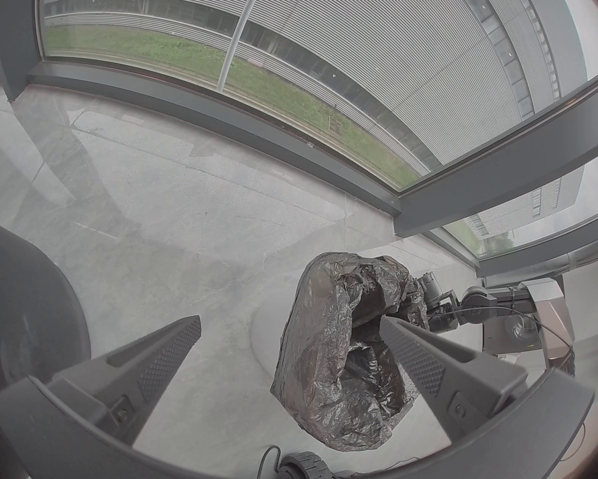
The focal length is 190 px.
> Depth of the surface at (147, 217) from the viewer? (in millimeters)
295 millimeters
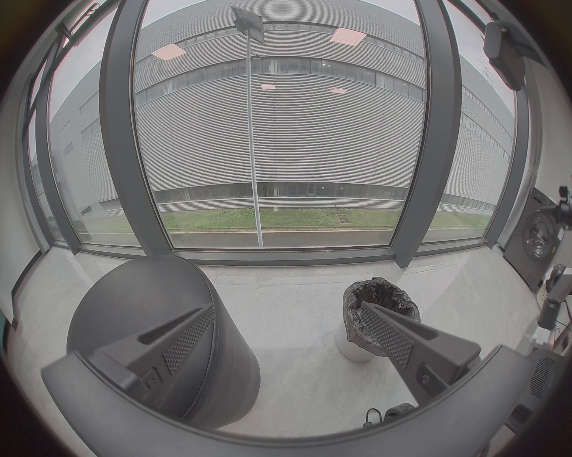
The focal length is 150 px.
> Depth of the surface at (247, 209) from the viewer? (in millimeters)
747 millimeters
